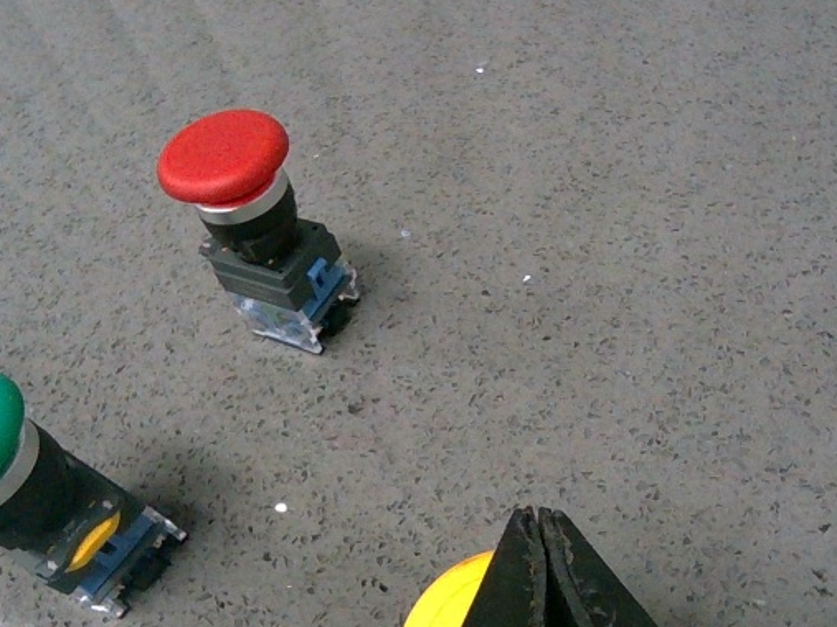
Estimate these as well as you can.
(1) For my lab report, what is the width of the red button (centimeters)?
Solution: 3.7 cm
